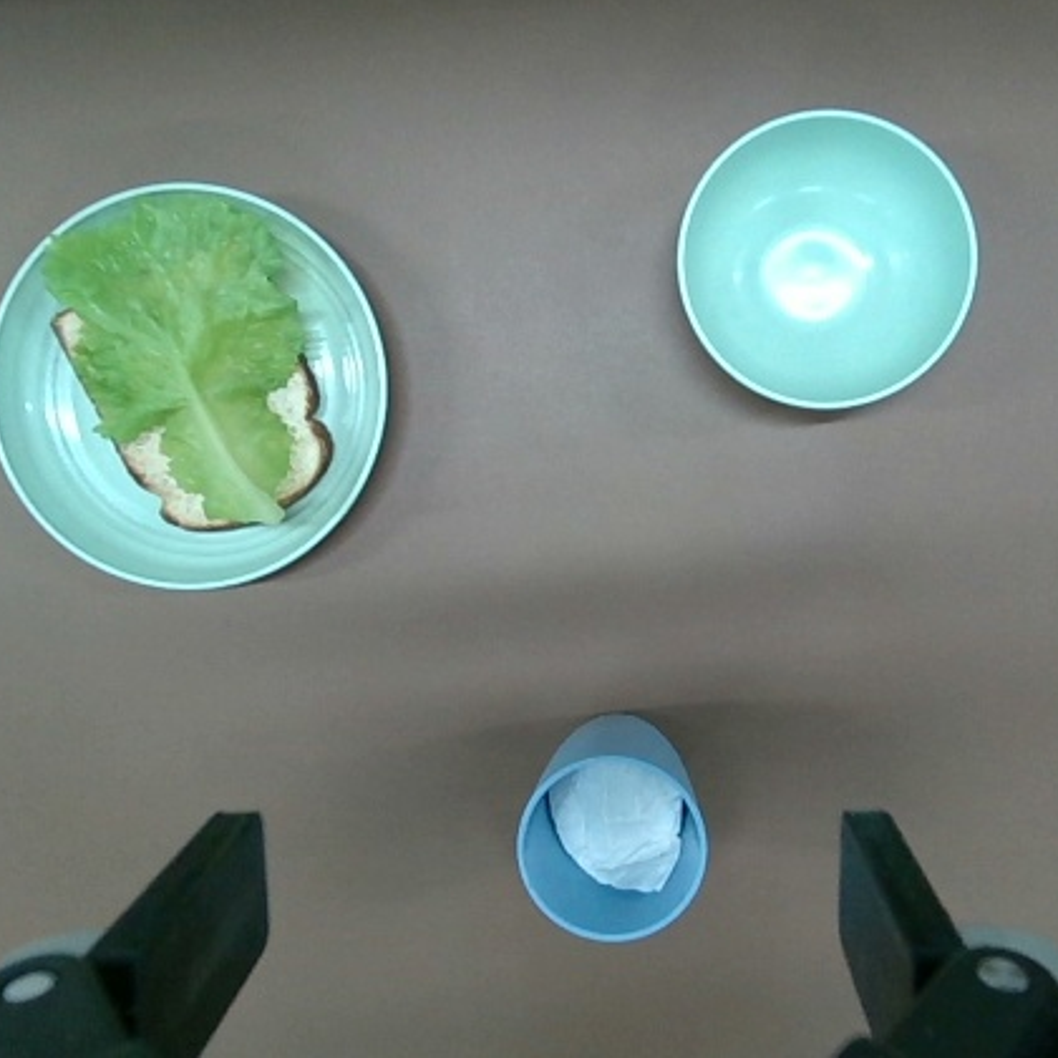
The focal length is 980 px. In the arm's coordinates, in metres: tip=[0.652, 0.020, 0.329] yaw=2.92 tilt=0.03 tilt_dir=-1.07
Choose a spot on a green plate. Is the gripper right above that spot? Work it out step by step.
Green plate: at (64, 467)
Going straight down, the gripper lands at: (614, 544)
Offset right in the picture ≈ -0.279 m
Offset up in the picture ≈ 0.047 m
Picture right, in the arm's axes = (cos(yaw), sin(yaw)) = (cos(2.92), sin(2.92)) = (-0.976, 0.220)
Picture up, in the arm's axes = (-sin(yaw), cos(yaw)) = (-0.220, -0.976)
Move = offset right · picture right + offset up · picture up = -0.279 · (-0.976, 0.220) + 0.047 · (-0.220, -0.976) = (0.262, -0.107) m
New position = tip + move = (0.652, 0.020) + (0.262, -0.107) = (0.914, -0.087) m
Distance to move = √(0.262² + (-0.107)²) = 0.283 m
Lined up (within 0.02 m)? 0.283 ≥ 0.02, so no
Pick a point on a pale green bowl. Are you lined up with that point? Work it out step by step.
Pale green bowl: at (824, 245)
Going straight down, the gripper lands at: (614, 544)
Offset right in the picture ≈ 0.109 m
Offset up in the picture ≈ 0.149 m
Picture right, in the arm's axes = (cos(yaw), sin(yaw)) = (cos(2.92), sin(2.92)) = (-0.976, 0.220)
Picture up, in the arm's axes = (-sin(yaw), cos(yaw)) = (-0.220, -0.976)
Move = offset right · picture right + offset up · picture up = 0.109 · (-0.976, 0.220) + 0.149 · (-0.220, -0.976) = (-0.139, -0.121) m
New position = tip + move = (0.652, 0.020) + (-0.139, -0.121) = (0.513, -0.101) m
Distance to move = √((-0.139)² + (-0.121)²) = 0.184 m
Lined up (within 0.02 m)? 0.184 ≥ 0.02, so no
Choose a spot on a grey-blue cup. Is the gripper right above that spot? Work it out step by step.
Grey-blue cup: at (600, 913)
Going straight down, the gripper lands at: (614, 544)
Offset right in the picture ≈ -0.006 m
Offset up in the picture ≈ -0.149 m
Picture right, in the arm's axes = (cos(yaw), sin(yaw)) = (cos(2.92), sin(2.92)) = (-0.976, 0.220)
Picture up, in the arm's axes = (-sin(yaw), cos(yaw)) = (-0.220, -0.976)
Move = offset right · picture right + offset up · picture up = -0.006 · (-0.976, 0.220) + (-0.149) · (-0.220, -0.976) = (0.039, 0.144) m
New position = tip + move = (0.652, 0.020) + (0.039, 0.144) = (0.691, 0.164) m
Distance to move = √(0.039² + 0.144²) = 0.149 m
Lined up (within 0.02 m)? 0.149 ≥ 0.02, so no
